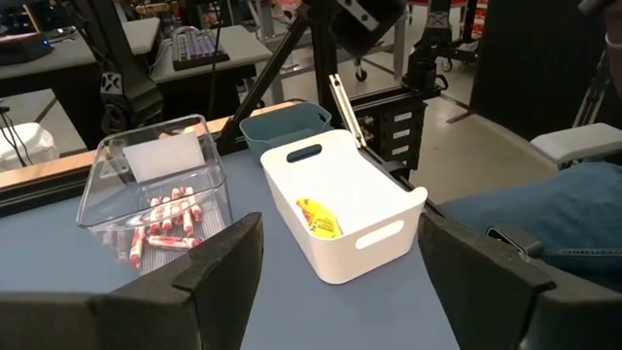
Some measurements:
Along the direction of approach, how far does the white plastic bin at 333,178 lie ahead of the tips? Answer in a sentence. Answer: Ignoring sideways offset, the white plastic bin at 333,178 is ahead of the fingertips along the tool axis by 14.0 in.
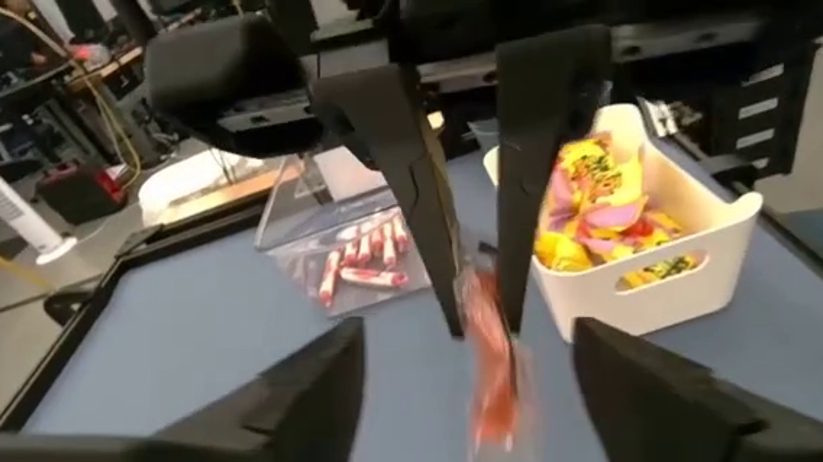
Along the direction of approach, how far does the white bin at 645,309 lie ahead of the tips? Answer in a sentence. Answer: Ignoring sideways offset, the white bin is ahead of the fingertips along the tool axis by 7.0 in.
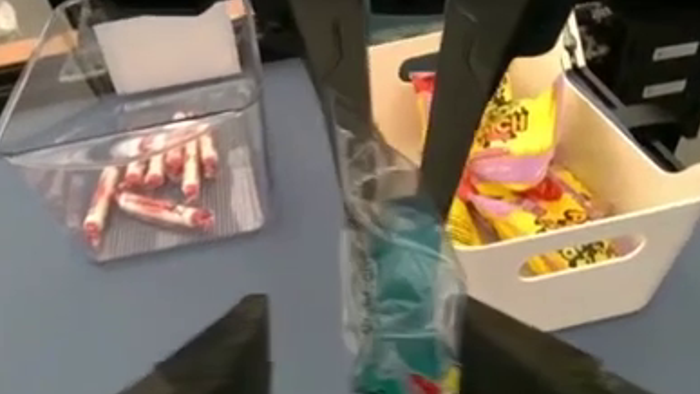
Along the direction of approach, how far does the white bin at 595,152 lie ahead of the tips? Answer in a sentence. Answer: Ignoring sideways offset, the white bin at 595,152 is ahead of the fingertips along the tool axis by 9.3 in.
